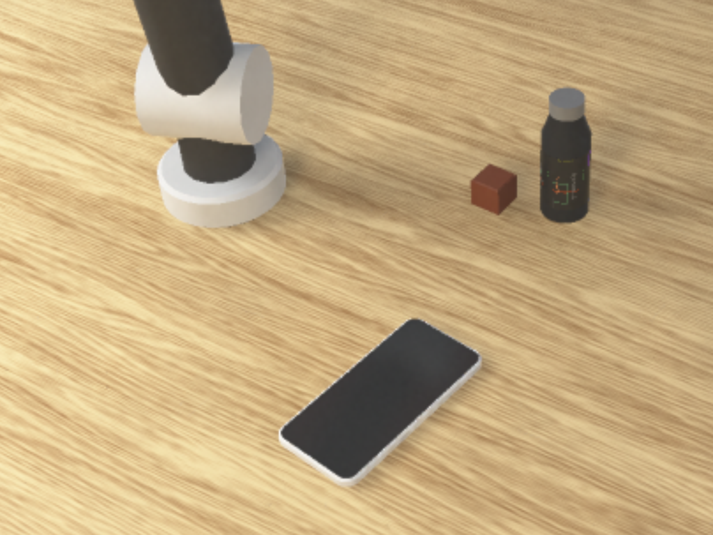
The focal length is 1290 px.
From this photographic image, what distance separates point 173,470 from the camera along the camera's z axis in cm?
95.6

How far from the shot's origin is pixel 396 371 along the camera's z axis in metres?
0.996

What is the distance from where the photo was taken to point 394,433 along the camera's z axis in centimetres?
95.2

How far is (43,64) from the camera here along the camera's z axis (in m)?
1.374

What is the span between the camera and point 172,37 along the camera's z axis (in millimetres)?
1022

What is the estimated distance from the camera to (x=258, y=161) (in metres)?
1.162

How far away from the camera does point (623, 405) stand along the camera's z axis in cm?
96.2

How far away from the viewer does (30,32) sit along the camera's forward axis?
1.423 metres

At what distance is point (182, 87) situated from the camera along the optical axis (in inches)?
42.05
